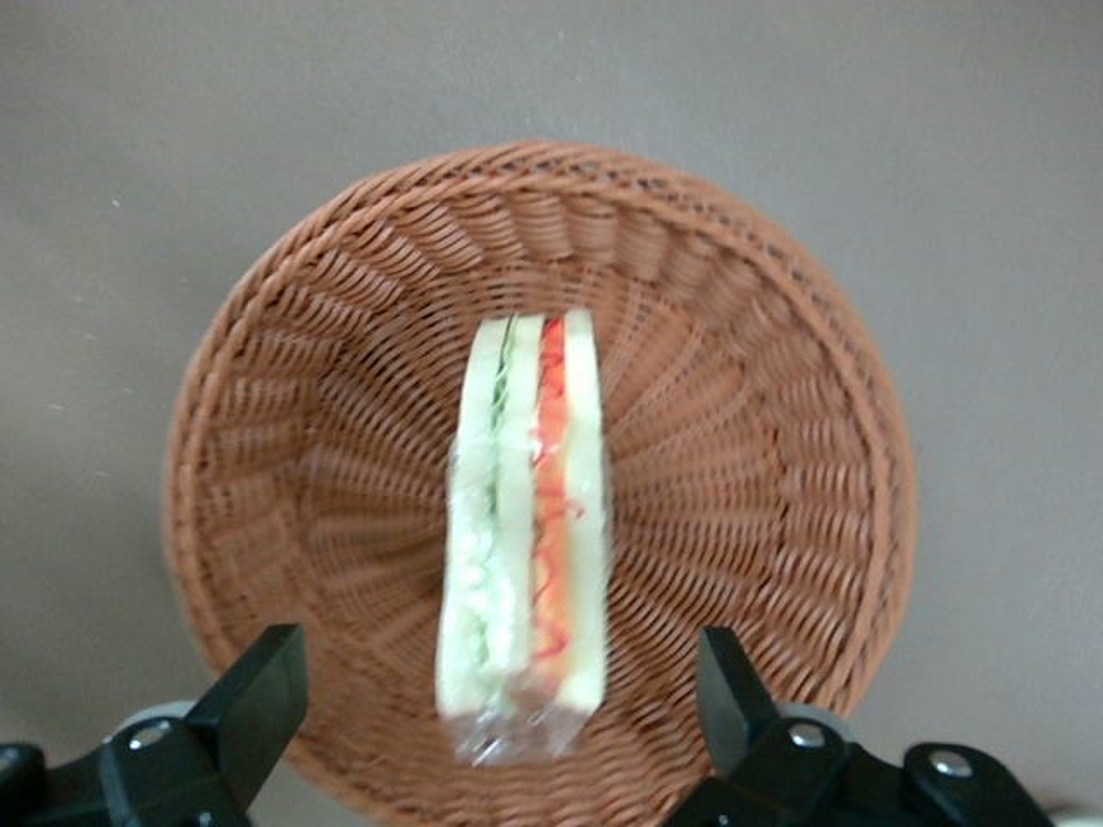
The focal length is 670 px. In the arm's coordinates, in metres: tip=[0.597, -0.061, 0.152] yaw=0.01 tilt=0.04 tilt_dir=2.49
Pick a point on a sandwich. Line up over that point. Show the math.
Sandwich: at (526, 519)
Spot straight below the gripper: (518, 577)
Gap right in the image ≈ 0.002 m
Gap up in the image ≈ 0.014 m
Image right, in the arm's axes = (cos(yaw), sin(yaw)) = (cos(0.01), sin(0.01)) = (1.000, 0.010)
Image up, in the arm's axes = (-sin(yaw), cos(yaw)) = (-0.010, 1.000)
Move = gap right × image right + gap up × image up = 0.002 × (1.000, 0.010) + 0.014 × (-0.010, 1.000) = (0.002, 0.014) m
Goal = tip + move = (0.597, -0.061) + (0.002, 0.014) = (0.599, -0.047) m
Distance to move = √(0.002² + 0.014²) = 0.014 m
Lined up before moving (within 0.02 m)? 0.014 < 0.02, so yes
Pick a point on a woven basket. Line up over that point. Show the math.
Woven basket: at (741, 345)
Spot straight below the gripper: (518, 577)
Gap right in the image ≈ 0.089 m
Gap up in the image ≈ 0.066 m
Image right, in the arm's axes = (cos(yaw), sin(yaw)) = (cos(0.01), sin(0.01)) = (1.000, 0.010)
Image up, in the arm's axes = (-sin(yaw), cos(yaw)) = (-0.010, 1.000)
Move = gap right × image right + gap up × image up = 0.089 × (1.000, 0.010) + 0.066 × (-0.010, 1.000) = (0.088, 0.067) m
Goal = tip + move = (0.597, -0.061) + (0.088, 0.067) = (0.685, 0.006) m
Distance to move = √(0.088² + 0.067²) = 0.111 m
Lined up before moving (within 0.02 m)? 0.111 ≥ 0.02, so no
